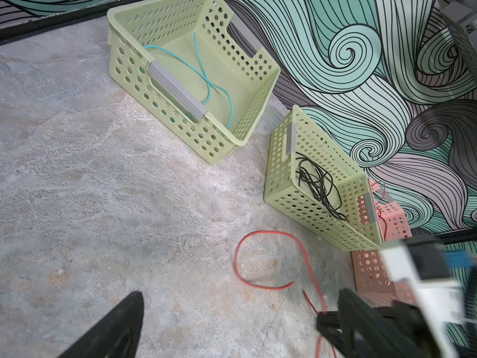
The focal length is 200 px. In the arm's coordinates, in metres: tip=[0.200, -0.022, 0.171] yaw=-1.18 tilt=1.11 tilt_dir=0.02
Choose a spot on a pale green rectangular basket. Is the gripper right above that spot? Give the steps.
Pale green rectangular basket: pixel (165, 23)
Going straight down, the gripper lands at: (147, 301)
Error right in the image ≈ -0.067 m (as if seen from straight overhead; perspective puts the point's pixel right of the landing spot)
Error up in the image ≈ 0.378 m
Image right, in the arm's axes = (cos(yaw), sin(yaw)) = (cos(-1.18), sin(-1.18)) = (0.381, -0.925)
Image up, in the arm's axes = (-sin(yaw), cos(yaw)) = (0.925, 0.381)
Move = error right × image right + error up × image up = -0.067 × (0.381, -0.925) + 0.378 × (0.925, 0.381) = (0.324, 0.206) m
New position = tip + move = (0.200, -0.022) + (0.324, 0.206) = (0.524, 0.184) m
Distance to move = √(0.324² + 0.206²) = 0.384 m
Lined up (within 0.02 m)? 0.384 ≥ 0.02, so no
